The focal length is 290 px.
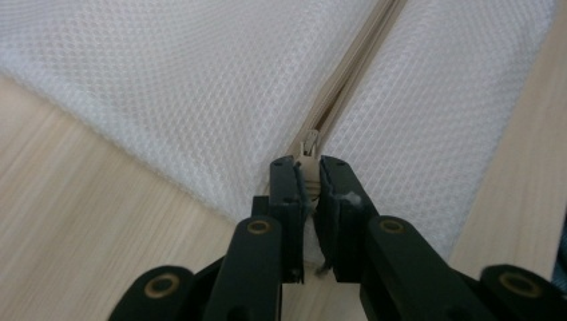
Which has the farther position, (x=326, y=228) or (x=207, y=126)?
(x=207, y=126)

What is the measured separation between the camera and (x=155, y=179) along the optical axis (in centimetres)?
12.7

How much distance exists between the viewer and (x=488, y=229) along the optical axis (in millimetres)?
121

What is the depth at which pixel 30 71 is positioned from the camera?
0.139 meters

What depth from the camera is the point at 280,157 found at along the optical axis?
115mm

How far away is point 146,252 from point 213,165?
0.045 m

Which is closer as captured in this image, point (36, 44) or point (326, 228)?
point (326, 228)

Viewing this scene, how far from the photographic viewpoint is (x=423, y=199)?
0.124 metres

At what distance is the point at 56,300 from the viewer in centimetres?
11.4

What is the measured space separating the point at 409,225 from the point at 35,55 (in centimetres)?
18.1

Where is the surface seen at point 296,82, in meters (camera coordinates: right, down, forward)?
(0.006, -0.037, 0.137)

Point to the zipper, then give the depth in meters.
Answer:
[355,74], 0.141 meters

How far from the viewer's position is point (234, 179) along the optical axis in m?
0.113

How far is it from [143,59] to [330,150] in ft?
0.342

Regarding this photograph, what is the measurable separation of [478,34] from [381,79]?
0.193 ft

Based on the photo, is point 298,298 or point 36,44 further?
point 36,44

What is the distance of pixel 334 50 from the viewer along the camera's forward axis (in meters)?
0.143

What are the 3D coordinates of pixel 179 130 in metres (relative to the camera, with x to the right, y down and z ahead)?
(-0.048, -0.014, 0.133)
